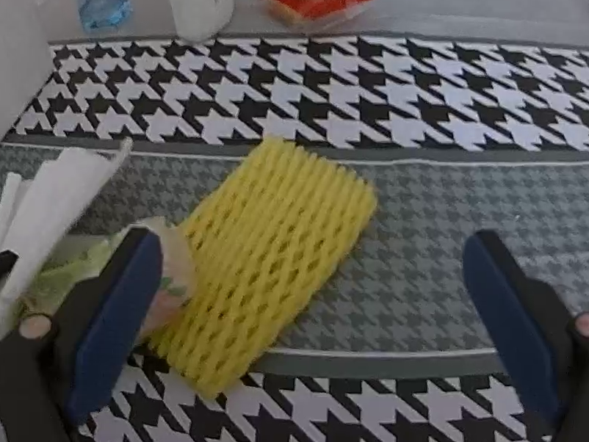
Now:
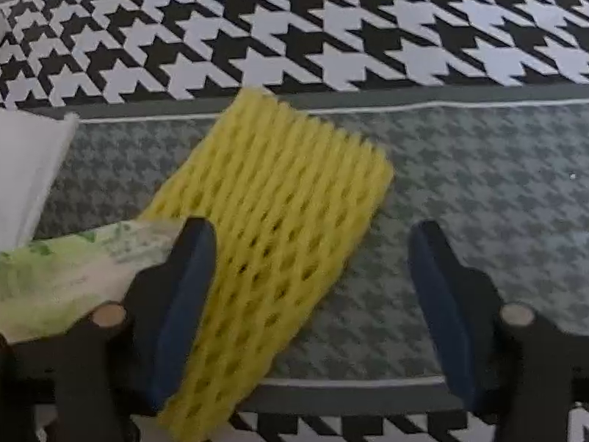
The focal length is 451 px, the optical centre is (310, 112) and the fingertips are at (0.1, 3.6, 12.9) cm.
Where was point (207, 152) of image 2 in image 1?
[237, 180]
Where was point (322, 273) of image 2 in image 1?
[320, 270]
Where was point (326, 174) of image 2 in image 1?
[328, 199]
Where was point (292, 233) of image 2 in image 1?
[301, 239]
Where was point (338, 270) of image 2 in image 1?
[332, 270]
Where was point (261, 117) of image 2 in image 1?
[280, 157]
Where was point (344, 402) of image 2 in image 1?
[331, 368]
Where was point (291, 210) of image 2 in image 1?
[300, 222]
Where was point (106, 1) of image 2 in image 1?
[146, 59]
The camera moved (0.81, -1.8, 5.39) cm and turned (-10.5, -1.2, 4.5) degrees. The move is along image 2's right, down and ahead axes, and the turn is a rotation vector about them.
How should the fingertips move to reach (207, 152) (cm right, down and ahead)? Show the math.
Match in image 1: (237, 180)
Lens distortion: small
Corrected for the turn = (237, 180) rotated by (10.5, 1.2, -4.5) degrees = (250, 102)
Disparity in y = 102 - 152 = -50 px
Pixels from centre = 102 - 112 = -10 px
Depth = (focal length * move down - pixels from centre * move ahead) / disparity = (451 * (-1.8) - (-10) * 5.39) / (-50) = (-811.8 - (-53.9)) / (-50) = -757.9 / (-50) = 15.2 cm
Right of the camera = (x - centre x) * depth / focal length = (207 - 310) * 15.2 / 451 = -3.5 cm
Down from the camera = (y - centre y) * depth / focal length = (152 - 112) * 15.2 / 451 = 1.3 cm
Offset = (right, down, depth) - fingertips = (-3.5, 1.3, 15.2) - (0.1, 3.6, 12.9) = (-3.6, -2.3, 2.3) cm
Between the fingers? no
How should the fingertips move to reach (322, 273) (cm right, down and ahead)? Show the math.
Match in image 1: (320, 270)
Lens distortion: small
Corrected for the turn = (320, 270) rotated by (10.5, 1.2, -4.5) degrees = (337, 180)
Disparity in y = 180 - 273 = -93 px
Pixels from centre = 180 - 112 = 68 px
Depth = (focal length * move down - pixels from centre * move ahead) / disparity = (451 * (-1.8) - 68 * 5.39) / (-93) = (-811.8 - 366.52) / (-93) = -1178.32 / (-93) = 12.7 cm
Right of the camera ~ 0.3 cm
Down from the camera ~ 4.7 cm
Offset = (right, down, depth) - fingertips = (0.3, 4.7, 12.7) - (0.1, 3.6, 12.9) = (0.2, 1.1, -0.2) cm
Between the fingers? yes
